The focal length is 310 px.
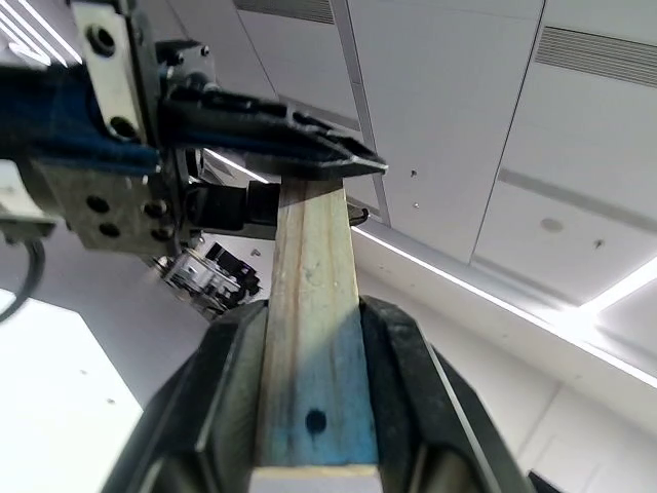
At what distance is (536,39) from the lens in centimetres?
122.7

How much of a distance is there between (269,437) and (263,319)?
1.16 inches

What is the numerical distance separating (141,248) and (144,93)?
2.36 inches

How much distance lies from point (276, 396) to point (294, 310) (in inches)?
0.98

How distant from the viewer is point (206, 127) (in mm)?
120

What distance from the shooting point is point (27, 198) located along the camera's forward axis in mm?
134

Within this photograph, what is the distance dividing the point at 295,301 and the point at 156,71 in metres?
0.10

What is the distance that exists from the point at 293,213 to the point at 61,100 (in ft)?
0.32

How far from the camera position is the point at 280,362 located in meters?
0.08

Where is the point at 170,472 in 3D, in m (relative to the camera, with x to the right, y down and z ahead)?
(-0.025, 0.034, 0.051)

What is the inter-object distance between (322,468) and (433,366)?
3.4 centimetres

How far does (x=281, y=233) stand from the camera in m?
0.11

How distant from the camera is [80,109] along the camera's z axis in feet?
0.39

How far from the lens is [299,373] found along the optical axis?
8.1 centimetres

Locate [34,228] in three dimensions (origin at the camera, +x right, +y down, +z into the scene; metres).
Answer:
(-0.137, -0.019, 0.145)

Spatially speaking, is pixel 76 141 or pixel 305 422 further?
pixel 76 141

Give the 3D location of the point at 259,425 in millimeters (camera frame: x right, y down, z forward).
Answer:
(-16, 37, 74)

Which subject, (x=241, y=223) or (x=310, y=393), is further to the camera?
(x=241, y=223)

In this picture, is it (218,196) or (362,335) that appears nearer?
(362,335)

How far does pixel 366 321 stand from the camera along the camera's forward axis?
88 mm

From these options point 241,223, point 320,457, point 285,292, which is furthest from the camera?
point 241,223

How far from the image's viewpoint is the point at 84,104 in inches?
4.60

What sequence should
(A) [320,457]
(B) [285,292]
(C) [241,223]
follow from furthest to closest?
1. (C) [241,223]
2. (B) [285,292]
3. (A) [320,457]
